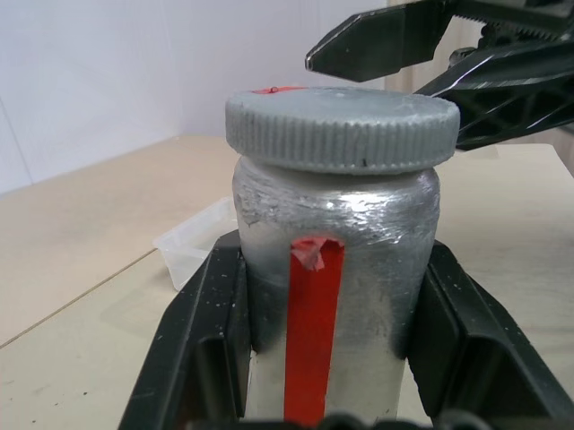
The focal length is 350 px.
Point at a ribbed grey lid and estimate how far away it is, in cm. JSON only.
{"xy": [334, 130], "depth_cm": 5.5}
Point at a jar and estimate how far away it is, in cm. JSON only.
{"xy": [335, 179], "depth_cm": 5.9}
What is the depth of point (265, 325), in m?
0.074
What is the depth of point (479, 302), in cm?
6.5
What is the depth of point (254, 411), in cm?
8.6
